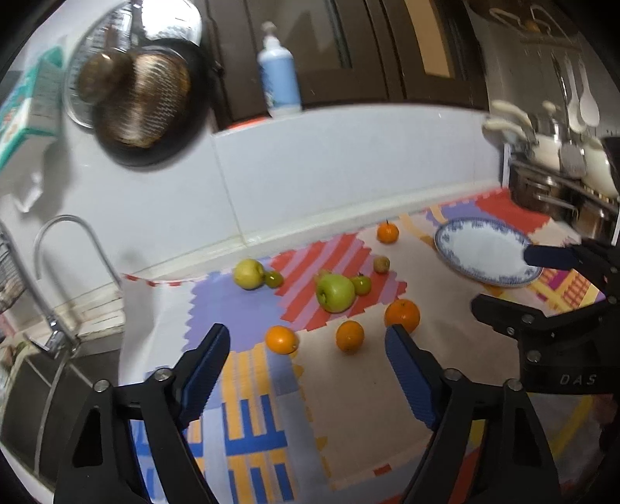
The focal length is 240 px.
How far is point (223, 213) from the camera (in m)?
0.392
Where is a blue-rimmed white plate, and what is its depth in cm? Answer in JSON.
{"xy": [483, 249], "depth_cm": 34.1}
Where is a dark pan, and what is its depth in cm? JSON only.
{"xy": [186, 121], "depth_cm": 27.2}
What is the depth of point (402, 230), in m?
0.443
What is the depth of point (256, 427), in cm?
18.8
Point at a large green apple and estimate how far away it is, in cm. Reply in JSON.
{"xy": [334, 289], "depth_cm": 28.2}
